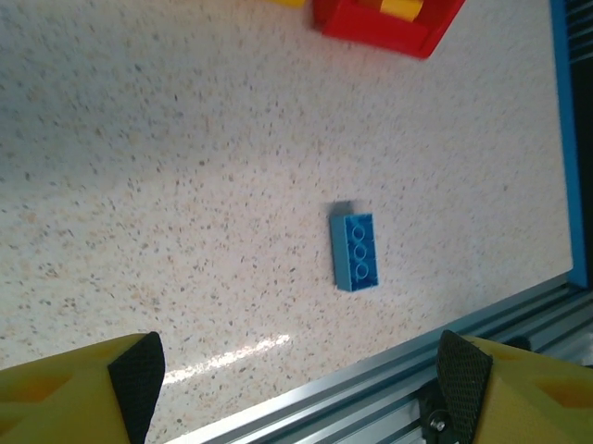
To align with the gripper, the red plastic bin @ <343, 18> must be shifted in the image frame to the left.
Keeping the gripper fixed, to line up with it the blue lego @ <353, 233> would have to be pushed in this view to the left.
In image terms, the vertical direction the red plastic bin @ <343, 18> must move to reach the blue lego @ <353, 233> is down.
